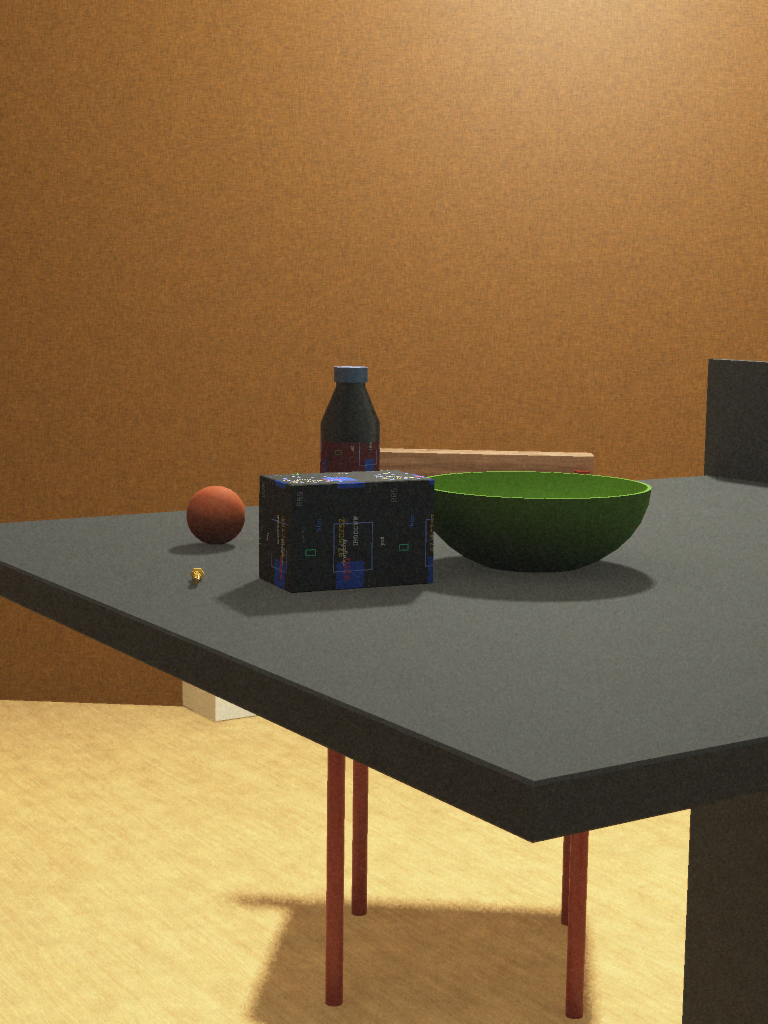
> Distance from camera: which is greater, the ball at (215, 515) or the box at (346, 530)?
ball
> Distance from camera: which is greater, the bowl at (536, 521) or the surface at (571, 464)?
surface at (571, 464)
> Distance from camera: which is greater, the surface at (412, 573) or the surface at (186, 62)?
surface at (186, 62)
